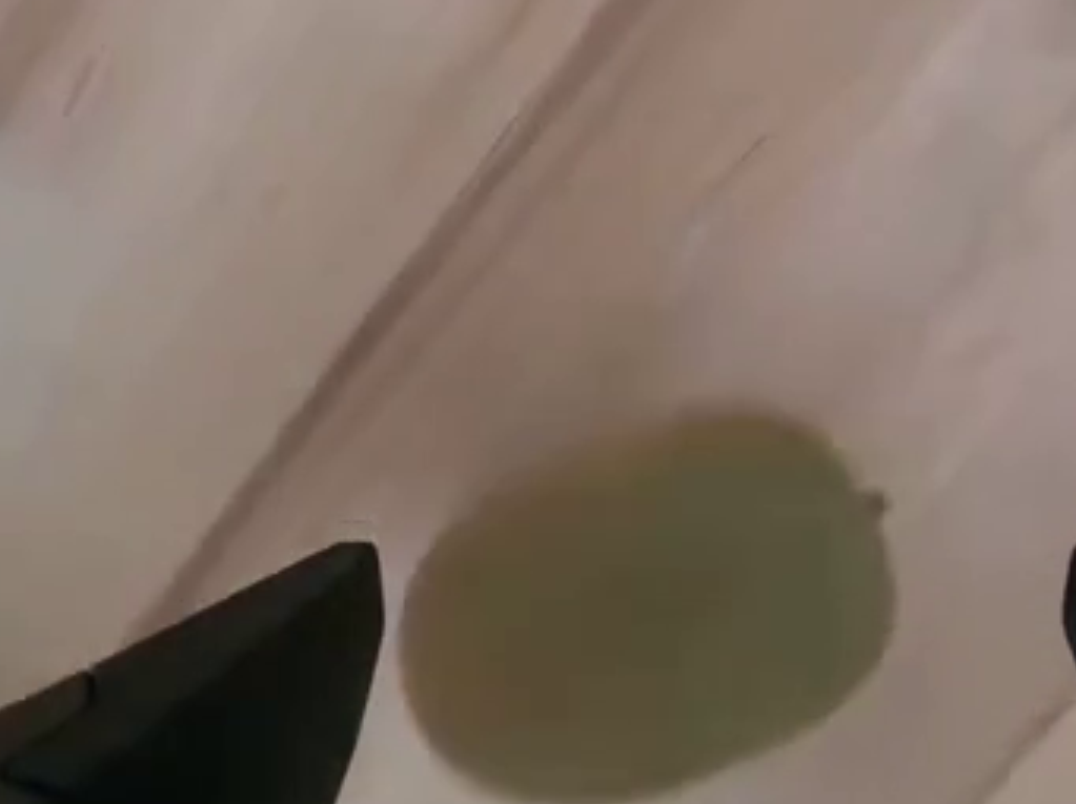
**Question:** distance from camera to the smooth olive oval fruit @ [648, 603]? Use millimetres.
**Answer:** About 178 millimetres from the camera.

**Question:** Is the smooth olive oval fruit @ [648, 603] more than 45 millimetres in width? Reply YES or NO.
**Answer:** YES

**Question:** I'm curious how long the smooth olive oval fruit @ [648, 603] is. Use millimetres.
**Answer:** Around 91 millimetres, longest side.

